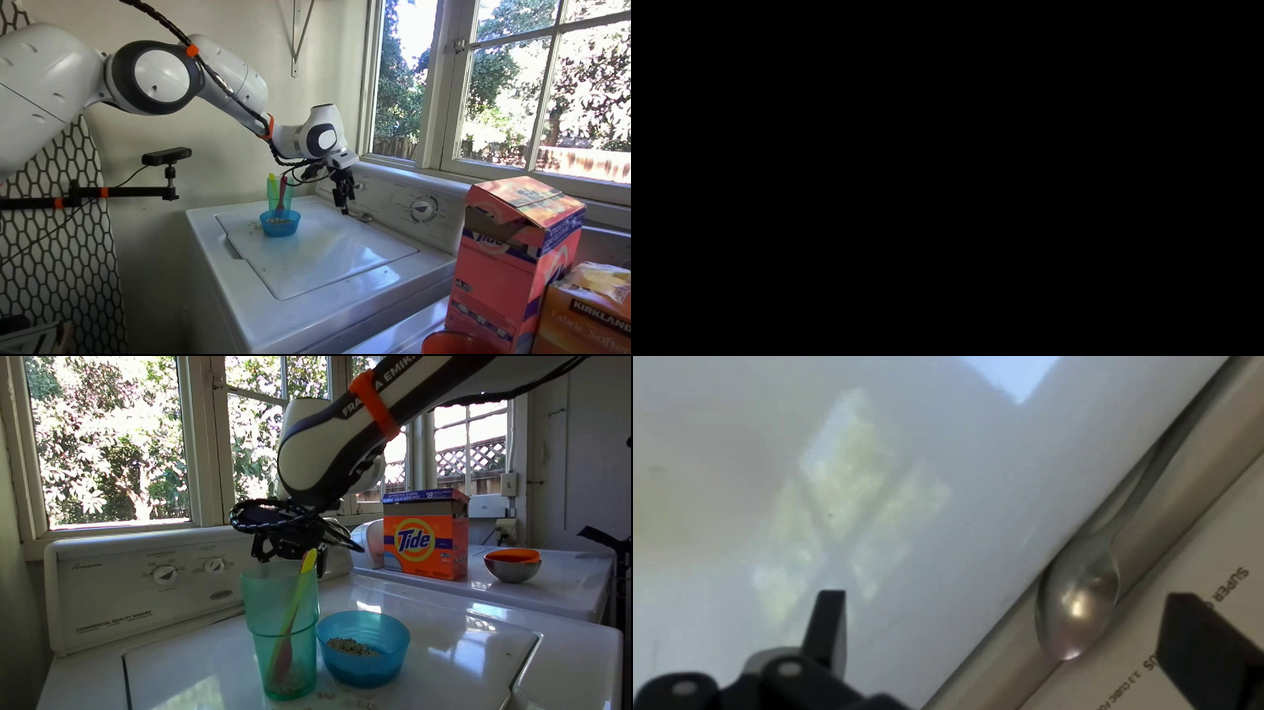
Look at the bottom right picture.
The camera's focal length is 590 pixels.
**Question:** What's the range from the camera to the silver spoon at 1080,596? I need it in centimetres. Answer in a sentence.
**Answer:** Along the camera's viewing axis, the silver spoon at 1080,596 is 24.4 cm out.

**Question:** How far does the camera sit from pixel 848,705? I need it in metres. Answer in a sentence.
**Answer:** Pixel 848,705 lies at roughly 0.095 m from the camera.

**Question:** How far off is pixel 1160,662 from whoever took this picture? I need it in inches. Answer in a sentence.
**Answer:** Looking through the camera, pixel 1160,662 is about 6.5 in away.

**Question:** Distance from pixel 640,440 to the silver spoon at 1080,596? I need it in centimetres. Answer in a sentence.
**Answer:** Taking depth into account, the silver spoon at 1080,596 and pixel 640,440 are 17.2 cm apart.

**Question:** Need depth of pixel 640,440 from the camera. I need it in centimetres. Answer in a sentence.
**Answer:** From the viewpoint of this photo, pixel 640,440 is 15.2 cm away.

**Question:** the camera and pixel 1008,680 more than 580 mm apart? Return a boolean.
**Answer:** False

